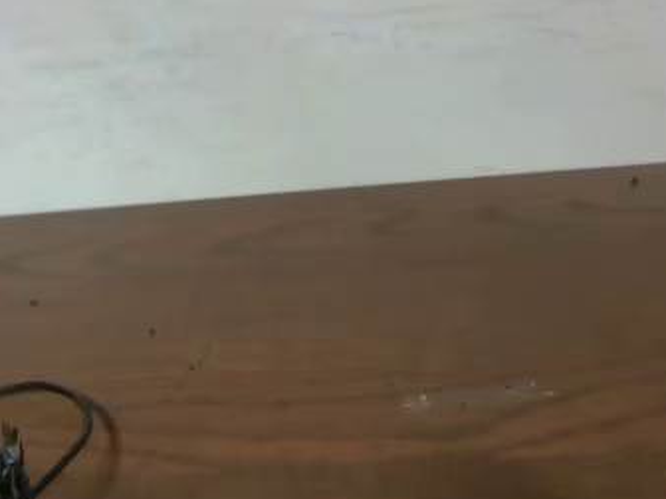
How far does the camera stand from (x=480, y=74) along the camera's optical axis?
56.0 cm

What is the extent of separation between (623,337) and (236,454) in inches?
9.06

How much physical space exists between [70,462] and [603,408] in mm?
282

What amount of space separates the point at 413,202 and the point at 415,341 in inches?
7.71

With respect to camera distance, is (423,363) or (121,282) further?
(121,282)

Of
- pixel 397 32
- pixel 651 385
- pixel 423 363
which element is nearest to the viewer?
pixel 651 385

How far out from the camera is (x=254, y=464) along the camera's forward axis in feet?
1.057

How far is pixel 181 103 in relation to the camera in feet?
1.917

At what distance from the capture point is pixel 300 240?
52.8 cm

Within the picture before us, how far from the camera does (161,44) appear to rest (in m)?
0.562

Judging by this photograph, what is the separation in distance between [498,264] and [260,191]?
256mm

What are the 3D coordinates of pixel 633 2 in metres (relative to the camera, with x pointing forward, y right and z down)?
(0.532, 0.247, -0.202)

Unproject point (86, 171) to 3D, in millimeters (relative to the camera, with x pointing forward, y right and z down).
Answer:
(618, -234, -74)

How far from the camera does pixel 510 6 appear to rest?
1.759 feet

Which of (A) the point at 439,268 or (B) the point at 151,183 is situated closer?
(A) the point at 439,268

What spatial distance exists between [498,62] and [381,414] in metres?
0.347

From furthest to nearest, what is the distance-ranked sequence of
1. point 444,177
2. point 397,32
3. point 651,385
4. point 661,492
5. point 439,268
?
point 444,177
point 397,32
point 439,268
point 651,385
point 661,492

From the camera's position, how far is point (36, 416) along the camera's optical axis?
0.376m

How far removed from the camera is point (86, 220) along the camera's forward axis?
2.016 ft

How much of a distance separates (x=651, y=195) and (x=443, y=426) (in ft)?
1.024

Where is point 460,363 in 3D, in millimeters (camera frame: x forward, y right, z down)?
(370, 74, 66)

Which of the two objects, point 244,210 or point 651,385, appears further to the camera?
point 244,210

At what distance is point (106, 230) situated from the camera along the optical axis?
0.591m
